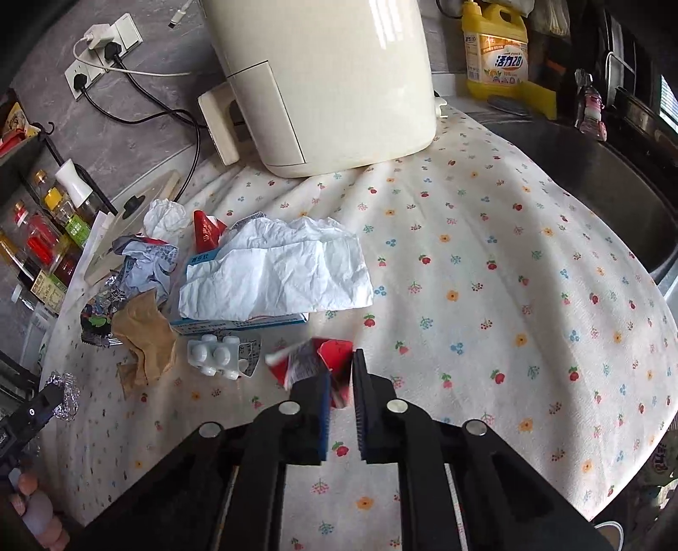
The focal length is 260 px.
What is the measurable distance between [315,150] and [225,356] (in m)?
0.194

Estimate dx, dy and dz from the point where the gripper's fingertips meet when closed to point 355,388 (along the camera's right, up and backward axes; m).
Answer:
(0.005, -0.001, 0.036)

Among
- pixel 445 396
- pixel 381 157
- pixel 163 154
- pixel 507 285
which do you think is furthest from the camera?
pixel 163 154

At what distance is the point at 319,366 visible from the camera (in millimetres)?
117

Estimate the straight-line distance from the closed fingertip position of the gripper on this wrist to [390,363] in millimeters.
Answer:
27

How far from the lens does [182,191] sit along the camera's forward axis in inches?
12.36

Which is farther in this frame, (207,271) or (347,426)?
(207,271)

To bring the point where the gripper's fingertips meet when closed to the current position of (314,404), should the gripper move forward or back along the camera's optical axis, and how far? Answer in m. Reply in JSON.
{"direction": "back", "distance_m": 0.045}

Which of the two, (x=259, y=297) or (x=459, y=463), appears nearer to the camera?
(x=459, y=463)

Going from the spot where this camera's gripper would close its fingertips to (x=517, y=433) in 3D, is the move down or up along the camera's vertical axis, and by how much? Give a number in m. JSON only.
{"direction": "down", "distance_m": 0.035}

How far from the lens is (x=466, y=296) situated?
0.474ft

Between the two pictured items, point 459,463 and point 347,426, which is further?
point 347,426

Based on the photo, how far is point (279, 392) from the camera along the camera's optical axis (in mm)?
139

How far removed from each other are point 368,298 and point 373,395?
0.067 m

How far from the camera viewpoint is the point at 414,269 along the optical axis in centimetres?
16.4

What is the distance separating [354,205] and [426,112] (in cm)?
13.2

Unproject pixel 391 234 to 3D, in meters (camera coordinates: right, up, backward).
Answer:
(0.039, 0.042, -0.187)

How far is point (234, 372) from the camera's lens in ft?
0.442

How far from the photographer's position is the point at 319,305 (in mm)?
141

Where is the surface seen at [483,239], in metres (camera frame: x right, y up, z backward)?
(0.103, 0.037, -0.162)

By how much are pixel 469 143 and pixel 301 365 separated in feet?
0.881

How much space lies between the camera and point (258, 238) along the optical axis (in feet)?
0.548

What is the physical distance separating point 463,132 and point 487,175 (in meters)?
0.101

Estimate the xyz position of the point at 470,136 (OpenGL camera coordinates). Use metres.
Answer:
(0.149, 0.175, -0.229)

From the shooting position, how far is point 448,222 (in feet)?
0.591

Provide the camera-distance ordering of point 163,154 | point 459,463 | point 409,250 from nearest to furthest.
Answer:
point 459,463 < point 409,250 < point 163,154

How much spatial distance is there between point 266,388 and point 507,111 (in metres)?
0.510
